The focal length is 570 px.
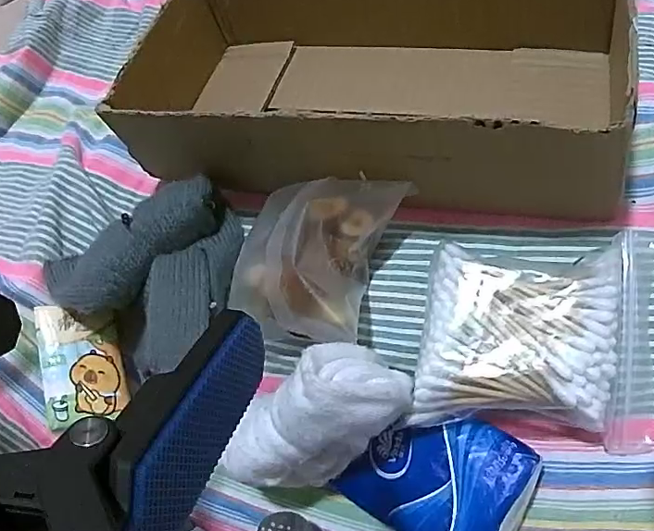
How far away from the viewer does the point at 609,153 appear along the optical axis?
0.602 feet

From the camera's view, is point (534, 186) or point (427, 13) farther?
point (427, 13)

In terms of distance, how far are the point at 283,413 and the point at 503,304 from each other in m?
0.09

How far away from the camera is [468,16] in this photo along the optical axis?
0.917 ft

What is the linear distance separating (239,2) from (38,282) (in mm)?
206

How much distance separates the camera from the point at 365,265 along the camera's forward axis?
0.817 feet

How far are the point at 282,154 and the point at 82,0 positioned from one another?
0.33 m

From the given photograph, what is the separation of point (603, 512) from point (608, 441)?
2.8cm

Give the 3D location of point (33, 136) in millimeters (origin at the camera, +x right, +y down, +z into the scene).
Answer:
(-245, -88, 415)

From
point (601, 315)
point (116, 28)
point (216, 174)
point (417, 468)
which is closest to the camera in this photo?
point (601, 315)

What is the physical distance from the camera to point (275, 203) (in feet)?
0.79

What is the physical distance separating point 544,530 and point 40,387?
248 millimetres

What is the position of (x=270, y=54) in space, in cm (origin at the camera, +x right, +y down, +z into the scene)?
(-3.9, -12.9, 34.1)

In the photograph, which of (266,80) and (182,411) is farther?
(266,80)

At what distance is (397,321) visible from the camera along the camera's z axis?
241 millimetres

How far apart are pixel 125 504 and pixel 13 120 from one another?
455 millimetres

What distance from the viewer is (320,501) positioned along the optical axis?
9.38 inches

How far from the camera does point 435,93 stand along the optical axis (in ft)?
0.96

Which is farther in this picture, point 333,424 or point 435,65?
point 435,65

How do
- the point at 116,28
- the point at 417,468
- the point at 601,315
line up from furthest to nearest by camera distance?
the point at 116,28
the point at 417,468
the point at 601,315

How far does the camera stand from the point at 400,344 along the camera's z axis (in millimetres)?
236

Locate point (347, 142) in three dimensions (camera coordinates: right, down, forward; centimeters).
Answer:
(0.8, -4.8, 22.4)

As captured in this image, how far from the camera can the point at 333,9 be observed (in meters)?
0.31
